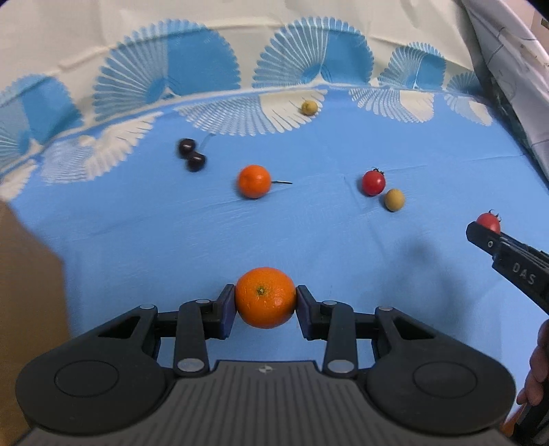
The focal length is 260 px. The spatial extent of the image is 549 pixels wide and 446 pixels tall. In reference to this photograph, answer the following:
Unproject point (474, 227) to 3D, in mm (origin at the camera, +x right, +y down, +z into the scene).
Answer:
(189, -2, 176)

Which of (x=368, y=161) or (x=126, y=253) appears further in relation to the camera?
(x=368, y=161)

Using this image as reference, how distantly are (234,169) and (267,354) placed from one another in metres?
0.225

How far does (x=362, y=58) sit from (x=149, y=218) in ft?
1.681

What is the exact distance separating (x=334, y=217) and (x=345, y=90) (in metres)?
0.319

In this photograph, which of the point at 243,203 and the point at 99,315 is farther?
the point at 243,203

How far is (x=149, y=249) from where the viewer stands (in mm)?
258

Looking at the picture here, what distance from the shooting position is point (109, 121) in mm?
368

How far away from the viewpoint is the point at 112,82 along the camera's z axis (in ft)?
1.059

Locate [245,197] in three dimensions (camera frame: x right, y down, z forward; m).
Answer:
(-0.026, -0.038, 0.299)

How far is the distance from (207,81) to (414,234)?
0.414m

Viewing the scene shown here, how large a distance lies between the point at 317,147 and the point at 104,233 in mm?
310

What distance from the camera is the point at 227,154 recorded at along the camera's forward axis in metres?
0.338

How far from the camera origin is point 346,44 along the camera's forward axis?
1.311 feet

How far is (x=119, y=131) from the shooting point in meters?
0.358

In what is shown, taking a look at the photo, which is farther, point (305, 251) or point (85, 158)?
point (85, 158)

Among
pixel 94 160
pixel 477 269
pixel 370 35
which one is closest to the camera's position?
pixel 477 269

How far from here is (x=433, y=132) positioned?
0.400 m

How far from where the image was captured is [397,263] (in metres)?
0.256

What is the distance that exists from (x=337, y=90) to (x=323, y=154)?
0.674 ft

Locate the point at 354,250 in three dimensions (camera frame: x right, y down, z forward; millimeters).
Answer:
(94, 23, 265)

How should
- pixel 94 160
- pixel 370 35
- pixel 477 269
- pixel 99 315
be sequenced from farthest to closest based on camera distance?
pixel 370 35, pixel 94 160, pixel 477 269, pixel 99 315

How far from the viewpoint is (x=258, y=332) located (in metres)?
0.218
